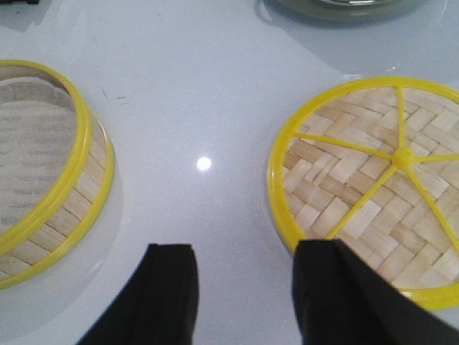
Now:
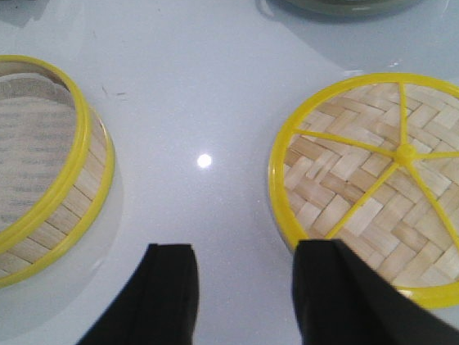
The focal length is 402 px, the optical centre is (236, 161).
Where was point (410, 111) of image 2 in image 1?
[408, 114]
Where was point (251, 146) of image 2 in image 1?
[250, 149]
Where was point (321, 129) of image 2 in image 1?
[319, 133]
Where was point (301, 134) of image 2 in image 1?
[300, 137]
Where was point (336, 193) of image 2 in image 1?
[335, 196]
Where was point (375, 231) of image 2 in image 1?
[374, 233]
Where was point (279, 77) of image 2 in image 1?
[278, 81]
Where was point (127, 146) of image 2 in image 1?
[127, 149]
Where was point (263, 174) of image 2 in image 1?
[263, 176]
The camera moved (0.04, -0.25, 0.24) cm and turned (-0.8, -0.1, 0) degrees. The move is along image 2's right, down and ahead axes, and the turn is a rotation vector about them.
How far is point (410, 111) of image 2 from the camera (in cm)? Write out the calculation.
Match in image 1: (408, 114)
Lens distortion: small
Without the rotation = (408, 114) rotated by (0.8, 0.1, 0) degrees = (409, 108)
Shift in y = 108 - 111 = -3 px, too small to triangulate
Depth ≈ 36.1 cm
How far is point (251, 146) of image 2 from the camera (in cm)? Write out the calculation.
Match in image 1: (250, 149)
Lens distortion: small
Without the rotation = (250, 149) rotated by (0.8, 0.1, 0) degrees = (251, 143)
Shift in y = 143 - 146 = -3 px, too small to triangulate
Depth ≈ 40.2 cm
